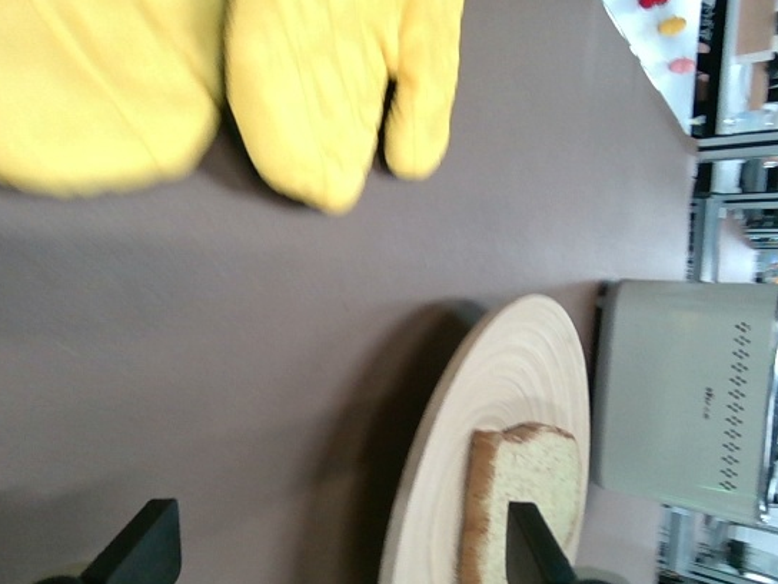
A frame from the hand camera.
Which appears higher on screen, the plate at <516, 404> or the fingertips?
the plate at <516, 404>
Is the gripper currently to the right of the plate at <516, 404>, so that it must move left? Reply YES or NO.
NO
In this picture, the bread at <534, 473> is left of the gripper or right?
right
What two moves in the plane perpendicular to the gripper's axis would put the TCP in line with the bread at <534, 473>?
right by 115 mm, then down by 56 mm
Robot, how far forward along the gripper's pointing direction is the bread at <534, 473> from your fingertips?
about 204 mm
